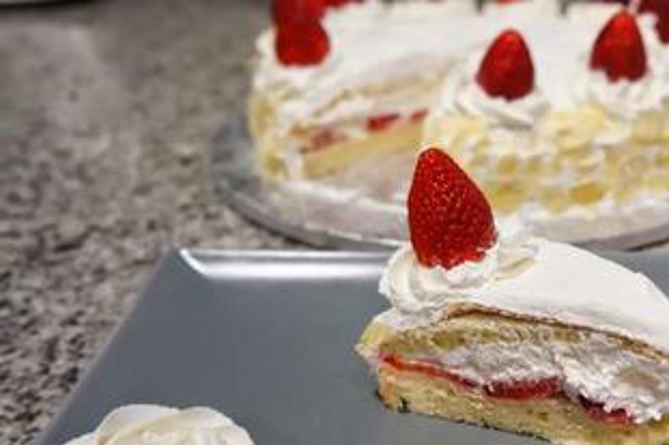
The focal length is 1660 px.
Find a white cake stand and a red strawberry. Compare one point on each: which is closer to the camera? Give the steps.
White cake stand: at (388, 181), depth ≈ 87.3 cm
Red strawberry: at (448, 213), depth ≈ 64.4 cm
Comparison: 64.4 < 87.3
Closer to the camera: red strawberry
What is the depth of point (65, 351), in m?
0.717
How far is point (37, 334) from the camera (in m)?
0.731
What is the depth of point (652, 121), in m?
0.830
